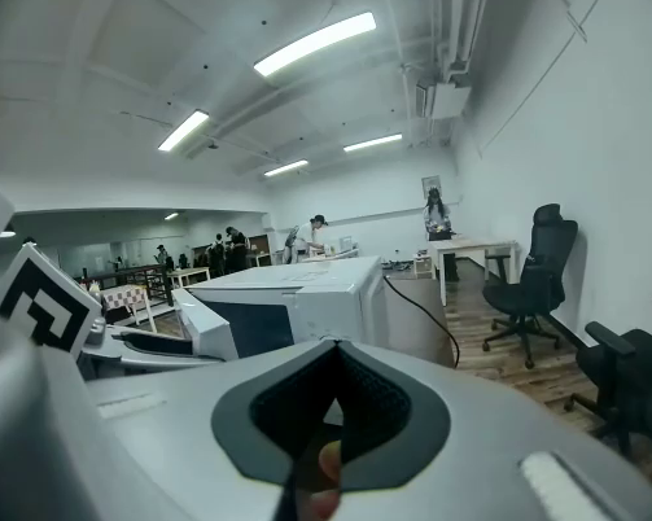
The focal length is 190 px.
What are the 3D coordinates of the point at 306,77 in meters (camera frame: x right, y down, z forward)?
(-0.325, -2.652, 2.182)

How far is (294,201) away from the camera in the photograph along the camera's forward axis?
5.742m

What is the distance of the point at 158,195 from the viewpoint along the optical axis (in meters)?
3.216

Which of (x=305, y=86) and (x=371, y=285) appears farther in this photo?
(x=305, y=86)

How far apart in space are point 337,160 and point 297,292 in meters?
5.417

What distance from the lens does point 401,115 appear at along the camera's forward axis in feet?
10.671

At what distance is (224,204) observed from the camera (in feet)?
15.359

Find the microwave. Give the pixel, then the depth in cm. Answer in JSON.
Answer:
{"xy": [311, 298], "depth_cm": 25.6}

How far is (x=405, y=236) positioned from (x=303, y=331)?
16.560 feet

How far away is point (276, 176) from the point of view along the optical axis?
5.737 m

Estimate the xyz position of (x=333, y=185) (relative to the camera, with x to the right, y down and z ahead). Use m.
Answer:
(0.204, -2.068, 5.210)

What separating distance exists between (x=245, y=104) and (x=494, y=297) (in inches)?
167.22

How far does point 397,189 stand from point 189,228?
20.328 ft

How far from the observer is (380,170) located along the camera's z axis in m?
4.668

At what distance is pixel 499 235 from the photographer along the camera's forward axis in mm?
2292

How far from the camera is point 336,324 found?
0.250 m

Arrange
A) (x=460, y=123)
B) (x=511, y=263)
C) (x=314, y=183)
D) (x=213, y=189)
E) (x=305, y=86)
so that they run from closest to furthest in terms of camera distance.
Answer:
1. (x=511, y=263)
2. (x=305, y=86)
3. (x=460, y=123)
4. (x=213, y=189)
5. (x=314, y=183)
